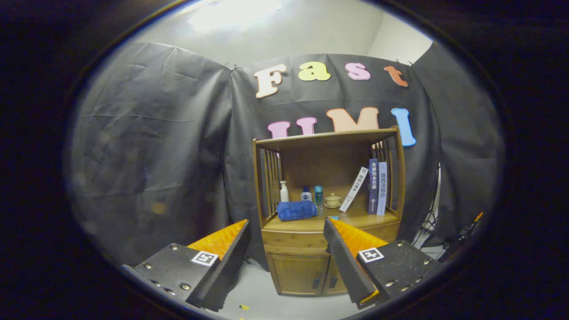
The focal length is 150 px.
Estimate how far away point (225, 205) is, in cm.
83.3
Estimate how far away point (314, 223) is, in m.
0.549
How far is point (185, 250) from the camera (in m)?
0.064
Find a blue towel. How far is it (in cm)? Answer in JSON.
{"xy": [297, 210], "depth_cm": 61.0}
